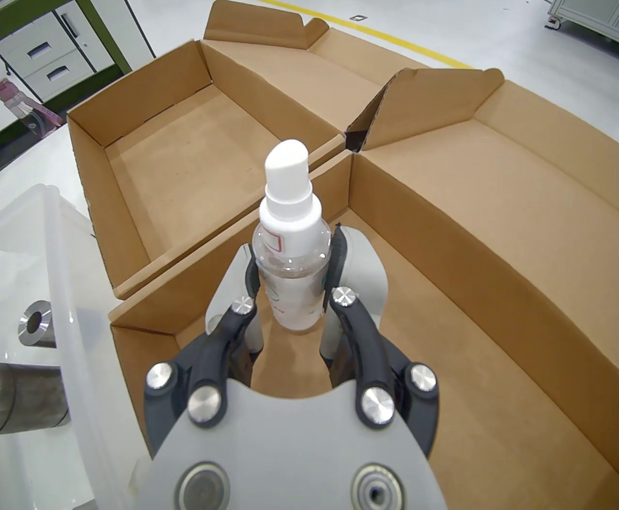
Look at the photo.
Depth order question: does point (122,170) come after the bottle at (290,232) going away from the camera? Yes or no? Yes
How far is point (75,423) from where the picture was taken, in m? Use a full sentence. The distance from the camera to point (75,423) is 0.092 meters.
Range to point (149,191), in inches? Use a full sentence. The range from the camera to point (149,191) is 11.1 inches.
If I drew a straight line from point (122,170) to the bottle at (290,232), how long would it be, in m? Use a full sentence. A string stretched from point (122,170) to the bottle at (290,232) would measure 0.346 meters.
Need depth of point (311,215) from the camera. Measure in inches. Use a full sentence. From where the picture was taken, point (311,215) is about 3.6 inches away.
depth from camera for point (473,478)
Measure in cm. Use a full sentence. From the lens, point (473,478) is about 13.3 centimeters away.
